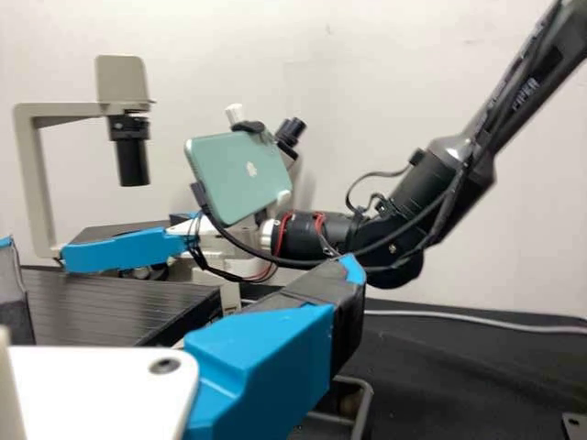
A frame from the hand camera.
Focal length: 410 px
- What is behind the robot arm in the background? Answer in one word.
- Wall
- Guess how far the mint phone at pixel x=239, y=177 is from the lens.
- 336 mm.
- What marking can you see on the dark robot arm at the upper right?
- It has light-coloured lettering that appears to read "PIPER".
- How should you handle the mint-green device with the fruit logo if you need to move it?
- Gently, without dropping or squeezing it.
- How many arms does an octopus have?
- An octopus has eight arms.
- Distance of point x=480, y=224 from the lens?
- 728 mm.
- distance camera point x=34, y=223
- 562 mm.
